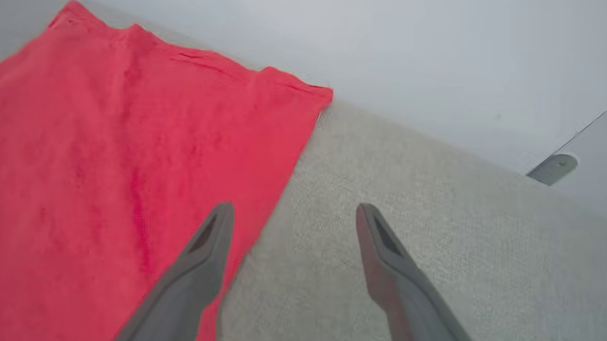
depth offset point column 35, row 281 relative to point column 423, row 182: -103 mm
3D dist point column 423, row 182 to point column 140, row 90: 294 mm
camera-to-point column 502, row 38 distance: 383 mm
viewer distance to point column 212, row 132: 289 mm
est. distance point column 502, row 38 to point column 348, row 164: 269 mm
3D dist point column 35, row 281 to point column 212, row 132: 170 mm
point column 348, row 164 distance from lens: 300 mm
